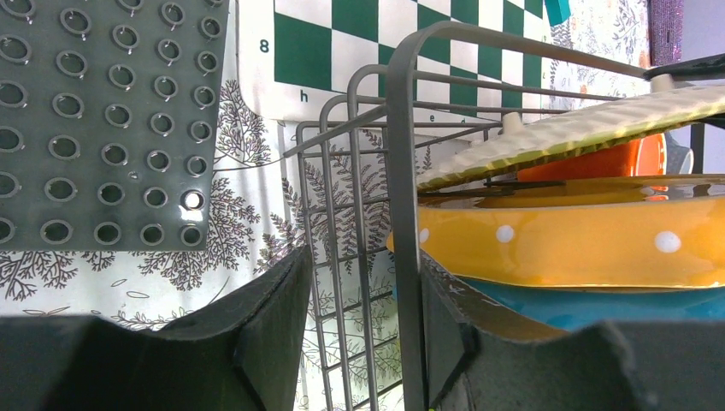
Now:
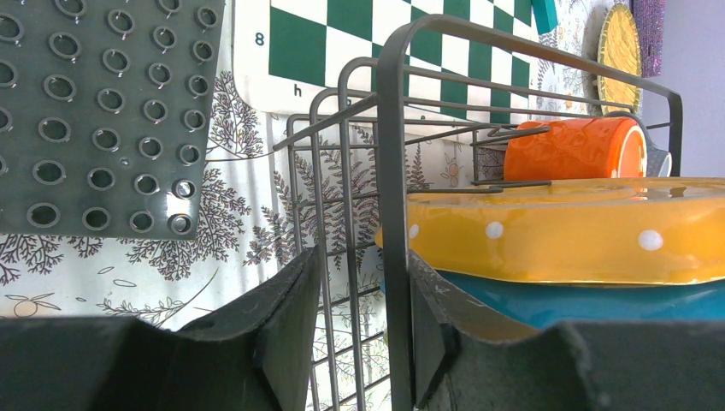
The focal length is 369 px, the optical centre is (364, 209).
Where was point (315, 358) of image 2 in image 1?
[329, 363]
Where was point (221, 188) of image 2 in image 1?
[229, 197]
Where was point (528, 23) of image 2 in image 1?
[540, 15]
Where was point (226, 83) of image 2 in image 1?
[232, 92]
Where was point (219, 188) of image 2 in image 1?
[228, 198]
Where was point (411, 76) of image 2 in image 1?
[420, 81]
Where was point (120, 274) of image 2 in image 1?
[133, 286]
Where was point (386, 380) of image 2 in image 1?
[401, 383]
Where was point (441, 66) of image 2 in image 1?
[450, 64]
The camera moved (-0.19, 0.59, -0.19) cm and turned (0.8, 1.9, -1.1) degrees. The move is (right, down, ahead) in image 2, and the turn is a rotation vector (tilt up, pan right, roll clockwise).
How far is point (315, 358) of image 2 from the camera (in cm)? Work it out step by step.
Match in image 1: (329, 363)
Lens distortion: small
With the camera's turn undone = (329, 363) rotated by (-0.8, -1.9, 1.1) degrees = (313, 369)
Disparity in y = 369 - 358 = 11 px
Pixels from centre = 369 - 209 = 160 px
Depth = (focal length * move down - pixels from centre * move ahead) / disparity = (369 * 0.59 - 160 * (-0.19)) / 11 = (217.71 - (-30.4)) / 11 = 248.11 / 11 = 22.6 cm
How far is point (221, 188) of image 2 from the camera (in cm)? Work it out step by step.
Match in image 1: (229, 197)
Lens distortion: small
With the camera's turn undone = (229, 197) rotated by (-0.8, -1.9, 1.1) degrees = (215, 199)
Disparity in y = 199 - 188 = 11 px
Pixels from centre = 199 - 209 = -10 px
Depth = (focal length * move down - pixels from centre * move ahead) / disparity = (369 * 0.59 - (-10) * (-0.19)) / 11 = (217.71 - 1.9) / 11 = 215.81 / 11 = 19.6 cm
